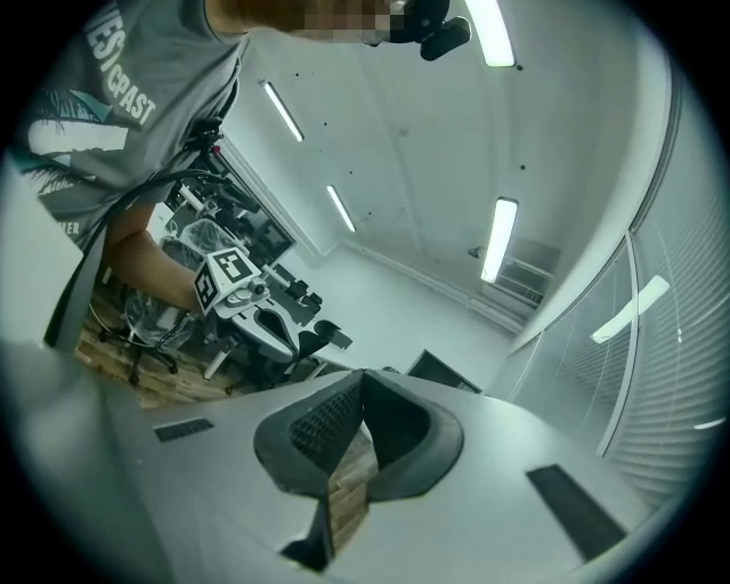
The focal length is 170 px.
Give me the range from the camera to the spot at pixel <464, 212>.
A: 2.35 meters
B: 5.60 meters
C: 8.64 meters
D: 3.63 meters
=> A
Which is closer: the spot at pixel <447, 329>, the spot at pixel <298, 186>?
A: the spot at pixel <298, 186>
B: the spot at pixel <447, 329>
=> B
If you measured straight from the spot at pixel <423, 308> to the spot at pixel <451, 195> with a ruler, what would you get?
A: 2.17 meters
B: 1.22 meters
=> A
Given 10 meters, is the spot at pixel <332, 235> nearer the camera than that?
A: Yes
B: No
=> A
The spot at pixel <451, 195> farther than the spot at pixel <473, 144> by?
A: 0.79 meters
B: 0.42 meters
=> A
